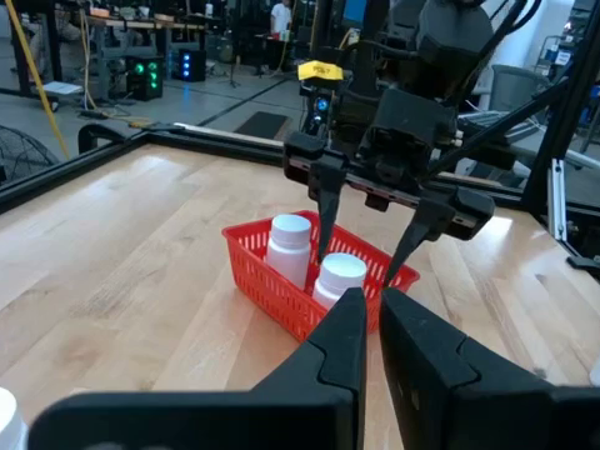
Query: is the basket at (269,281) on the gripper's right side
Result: nope
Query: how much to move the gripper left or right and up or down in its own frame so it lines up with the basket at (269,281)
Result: 6.4 centimetres left, 10.1 centimetres down
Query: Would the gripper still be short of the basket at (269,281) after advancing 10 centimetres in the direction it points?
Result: yep
